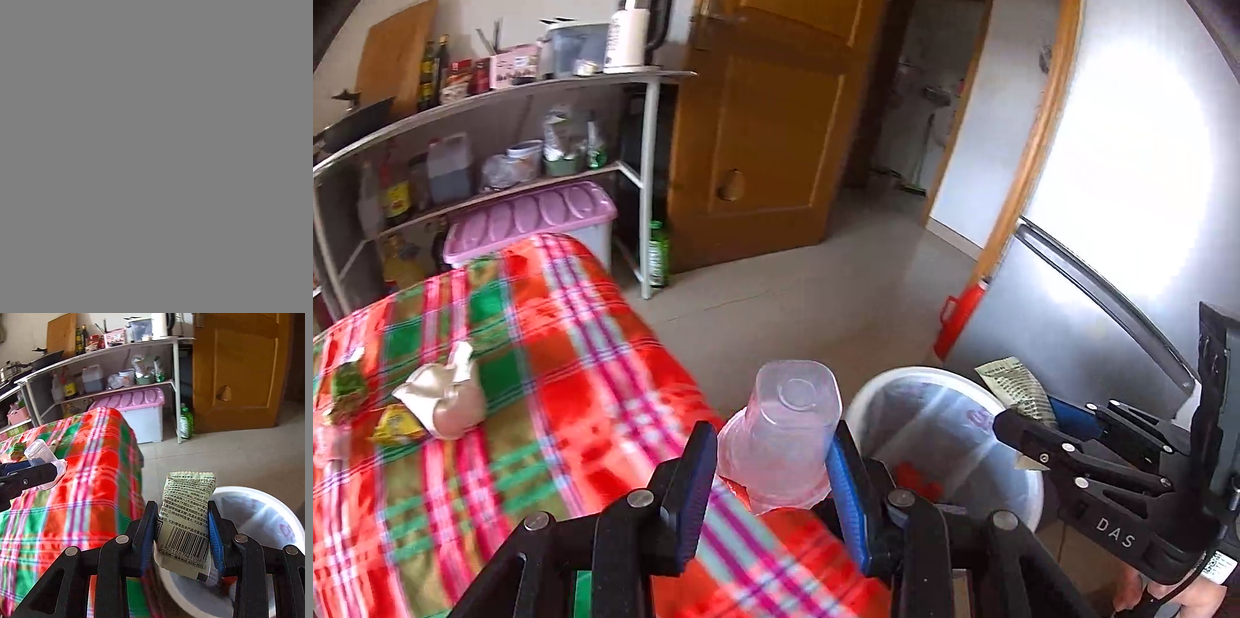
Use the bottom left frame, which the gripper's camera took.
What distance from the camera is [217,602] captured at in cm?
20.3

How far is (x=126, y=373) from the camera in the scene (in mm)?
1149

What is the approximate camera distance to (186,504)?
10.9 cm

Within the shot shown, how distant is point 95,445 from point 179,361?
41.19 inches

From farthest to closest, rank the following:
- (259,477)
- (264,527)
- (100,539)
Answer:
(259,477) > (264,527) > (100,539)

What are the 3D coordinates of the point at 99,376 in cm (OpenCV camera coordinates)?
(-42.0, -65.8, 113.2)

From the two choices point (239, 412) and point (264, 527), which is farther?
point (239, 412)

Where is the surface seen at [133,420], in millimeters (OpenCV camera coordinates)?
(-134, -297, 1123)

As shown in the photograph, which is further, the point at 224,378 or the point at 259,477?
the point at 224,378

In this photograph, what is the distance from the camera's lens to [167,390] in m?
1.325

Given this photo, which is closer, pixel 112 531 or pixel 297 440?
pixel 112 531

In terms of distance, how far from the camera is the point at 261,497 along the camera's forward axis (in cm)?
26.7

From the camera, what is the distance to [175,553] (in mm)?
93

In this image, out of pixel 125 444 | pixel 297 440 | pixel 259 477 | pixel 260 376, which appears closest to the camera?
pixel 125 444

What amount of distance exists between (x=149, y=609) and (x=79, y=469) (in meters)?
0.273

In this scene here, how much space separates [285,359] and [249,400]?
0.502 m

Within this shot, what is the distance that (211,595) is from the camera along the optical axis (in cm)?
24.9

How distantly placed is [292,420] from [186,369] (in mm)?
1312

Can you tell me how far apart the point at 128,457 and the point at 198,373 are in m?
0.873

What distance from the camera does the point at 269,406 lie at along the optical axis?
3.670 ft

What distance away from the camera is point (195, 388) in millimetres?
1063

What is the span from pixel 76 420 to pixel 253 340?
1.188 meters

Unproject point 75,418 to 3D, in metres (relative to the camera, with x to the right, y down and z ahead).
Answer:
(-0.261, -0.154, 0.518)
